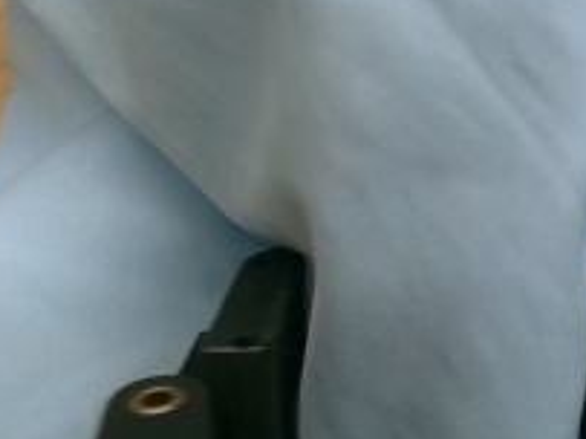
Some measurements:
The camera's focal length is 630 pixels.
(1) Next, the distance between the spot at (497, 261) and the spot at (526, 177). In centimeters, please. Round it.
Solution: ~1 centimeter
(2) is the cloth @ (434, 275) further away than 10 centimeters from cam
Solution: No.
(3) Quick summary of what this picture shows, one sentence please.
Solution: A black gripper finger is pressed up against a fold of light blue fabric that fills most of the view.
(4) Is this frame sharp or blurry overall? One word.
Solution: Blurry
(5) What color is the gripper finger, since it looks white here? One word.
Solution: Black
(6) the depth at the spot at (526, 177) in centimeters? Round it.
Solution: The depth is 7 centimeters.
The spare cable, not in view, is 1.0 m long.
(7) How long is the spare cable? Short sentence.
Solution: The spare cable is 1.0 m long.
